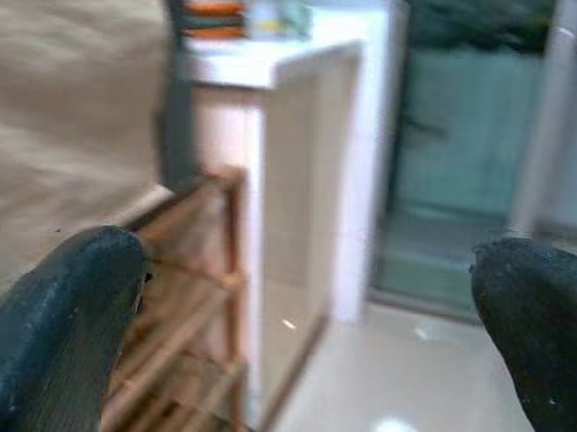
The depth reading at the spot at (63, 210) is 443 mm.
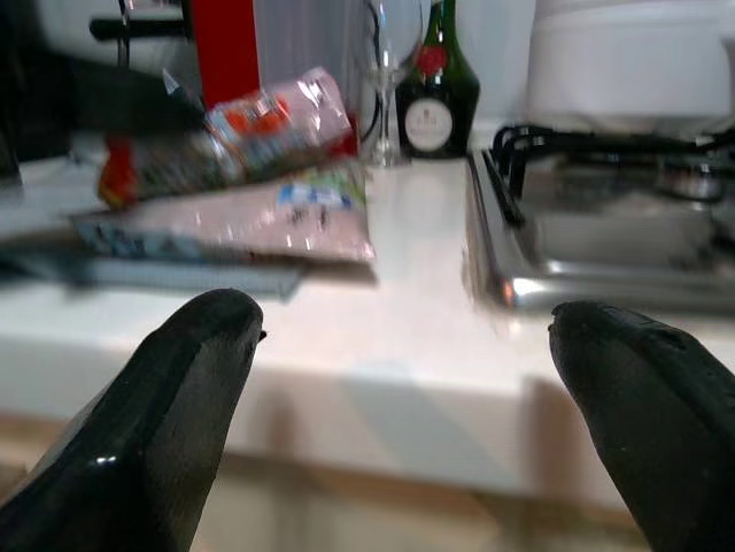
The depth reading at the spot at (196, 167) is 208 mm.
